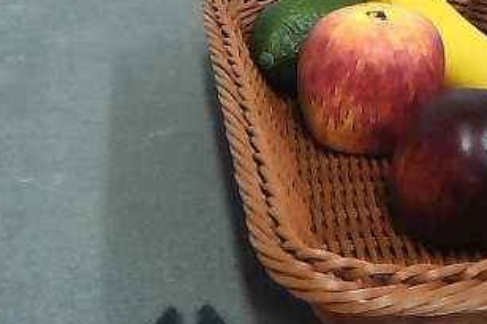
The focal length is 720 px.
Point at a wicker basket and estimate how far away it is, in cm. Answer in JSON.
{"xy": [432, 299], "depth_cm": 20.7}
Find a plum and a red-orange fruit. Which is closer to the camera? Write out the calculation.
Plum: pixel (475, 163), depth ≈ 26.6 cm
Red-orange fruit: pixel (369, 78), depth ≈ 32.3 cm
Comparison: 26.6 < 32.3
Answer: plum
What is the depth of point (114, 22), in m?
0.547
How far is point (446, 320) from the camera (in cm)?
23.5
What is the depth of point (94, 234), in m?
0.330
